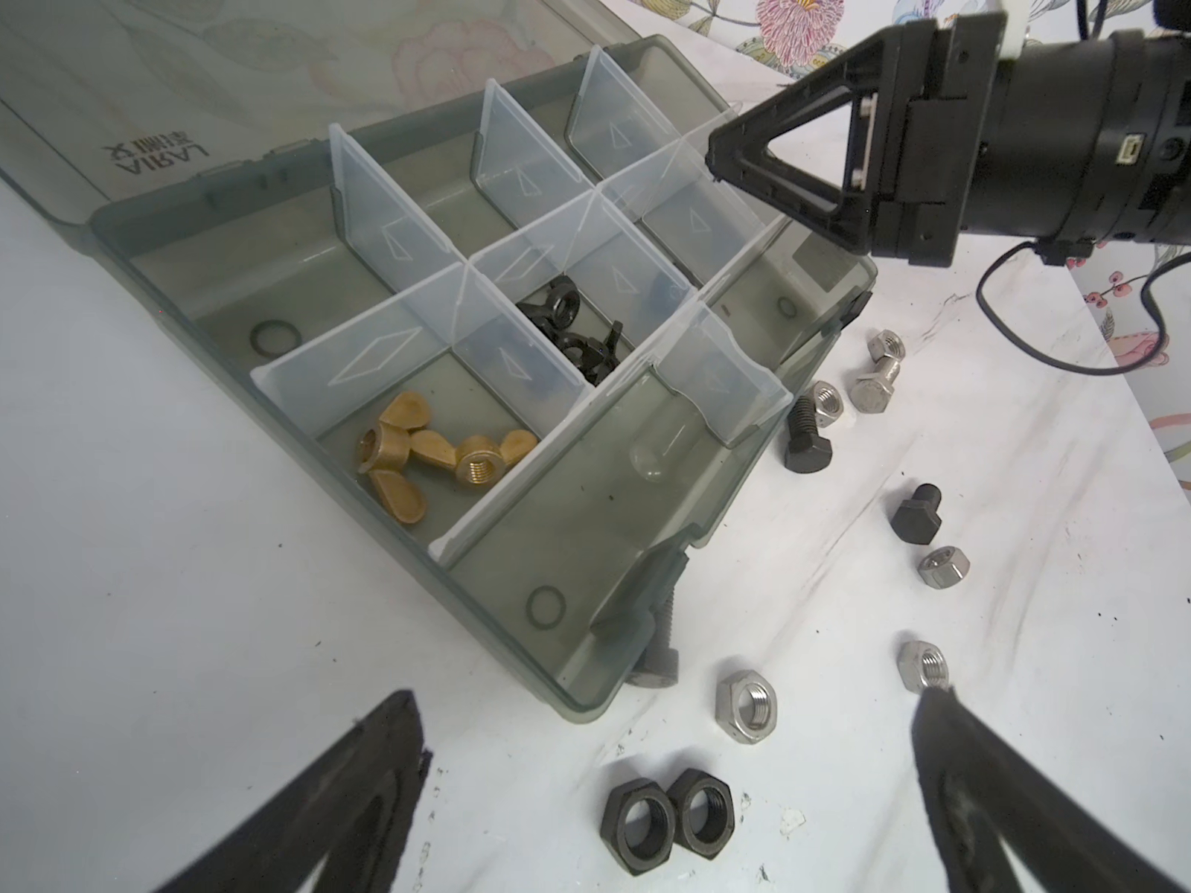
Imagine sliding the black bolt at (808, 448) to where the silver nut at (744, 686) is: how far left/right, up/down and forward/back does it go, by the camera's axes? Use centimeters.

Left 4.2 cm, down 9.5 cm and back 5.4 cm

Is the silver nut too wide to fit between the fingers when they open to 4 cm? Write 1 for yes and 0 for no.

0

